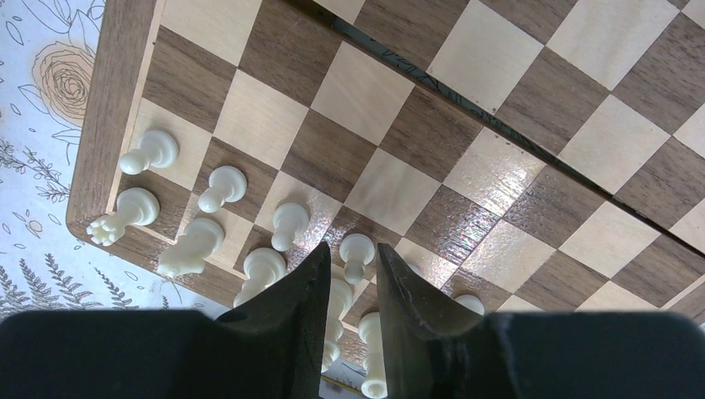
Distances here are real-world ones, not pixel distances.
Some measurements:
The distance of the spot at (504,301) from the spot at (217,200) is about 5 in.
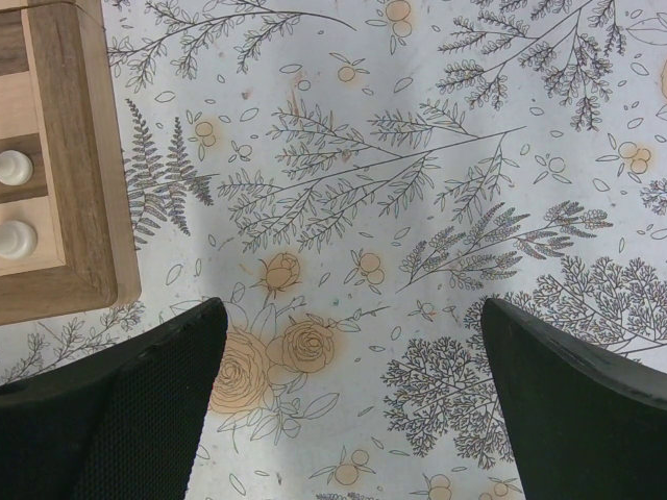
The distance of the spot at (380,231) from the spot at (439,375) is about 3 in.
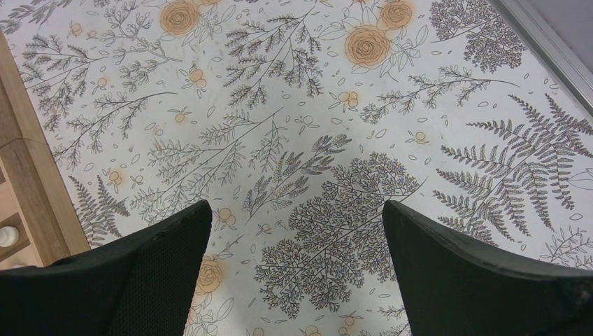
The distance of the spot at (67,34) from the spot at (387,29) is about 12 in.
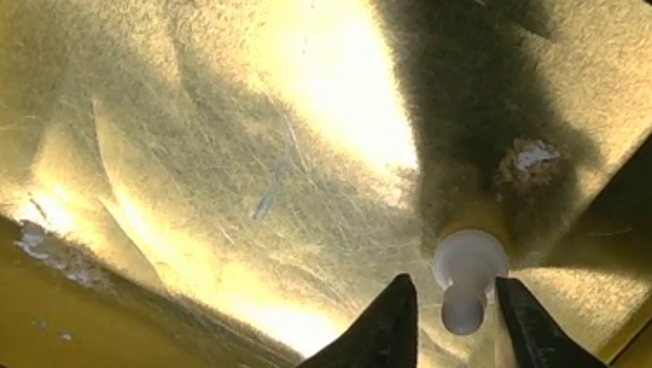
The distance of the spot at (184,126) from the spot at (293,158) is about 1 in.
